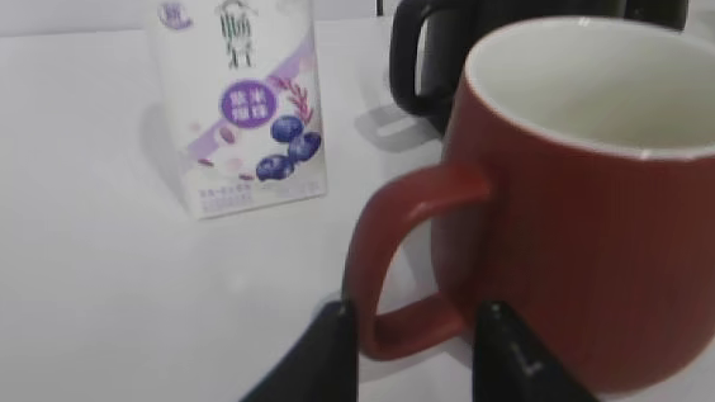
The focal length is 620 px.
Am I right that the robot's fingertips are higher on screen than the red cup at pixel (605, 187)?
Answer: no
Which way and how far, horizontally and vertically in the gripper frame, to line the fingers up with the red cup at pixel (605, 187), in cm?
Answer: 4.3 cm to the right and 2.4 cm up
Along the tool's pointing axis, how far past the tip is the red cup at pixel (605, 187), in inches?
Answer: approx. 1.2 in
